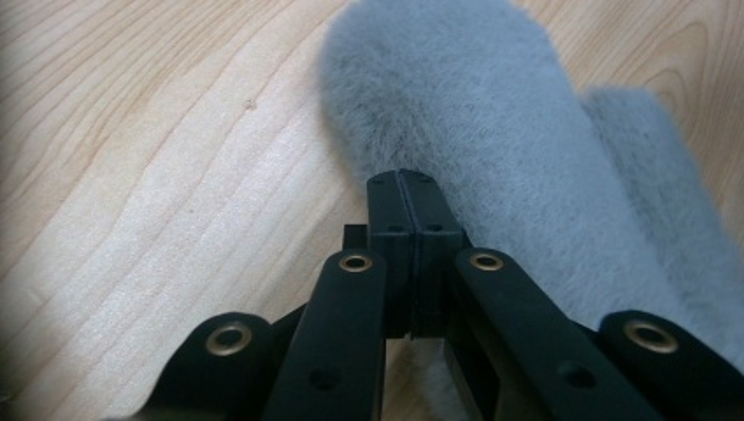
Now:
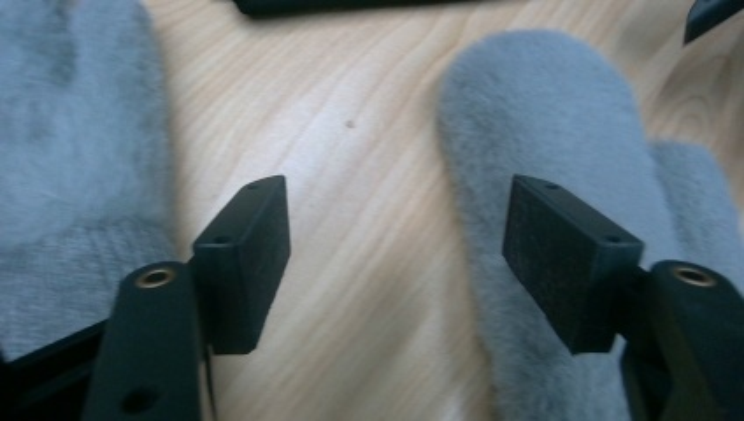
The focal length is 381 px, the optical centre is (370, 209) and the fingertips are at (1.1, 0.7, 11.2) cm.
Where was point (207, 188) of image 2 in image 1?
[50, 191]
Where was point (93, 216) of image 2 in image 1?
out of view
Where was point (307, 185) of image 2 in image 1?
[189, 182]
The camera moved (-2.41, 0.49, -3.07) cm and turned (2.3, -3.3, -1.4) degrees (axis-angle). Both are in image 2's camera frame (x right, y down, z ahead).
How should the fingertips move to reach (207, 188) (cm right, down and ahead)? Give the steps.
Same point in image 1: (50, 191)
Lens distortion: small
Corrected for the turn = (50, 191) rotated by (-2.3, 3.3, 1.4) degrees = (86, 200)
Shift in x = 86 − 207 = -121 px
Pixels from centre = 86 − 370 = -284 px
Depth = (focal length × move right − pixels from centre × move ahead) / shift = (381 × (-2.41) − (-284) × (-3.07)) / (-121) = (-918.21 − 871.88) / (-121) = -1790.09 / (-121) = 14.8 cm
Right of the camera = (x − centre x) × depth / focal length = (207 − 370) × 14.8 / 381 = -6.3 cm
Down from the camera = (y − centre y) × depth / focal length = (188 − 209) × 14.8 / 381 = -0.8 cm
From the fingertips = (right, down, depth) − fingertips = (-6.3, -0.8, 14.8) − (1.1, 0.7, 11.2) = (-7.4, -1.5, 3.6) cm
Would closing now pinch that exact spot? no
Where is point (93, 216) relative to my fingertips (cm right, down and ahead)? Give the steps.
Same point in image 1: out of view, so can't triangulate
Depth by eye ≈ 10.9 cm
Right of the camera = (x − centre x) × depth / focal length = (93 − 370) × 10.9 / 381 = -7.9 cm
Down from the camera = (y − centre y) × depth / focal length = (216 − 209) × 10.9 / 381 = 0.2 cm
From the fingertips = (right, down, depth) − fingertips = (-7.9, 0.2, 10.9) − (1.1, 0.7, 11.2) = (-9.0, -0.5, -0.3) cm
Would closing now pinch that exact spot? no
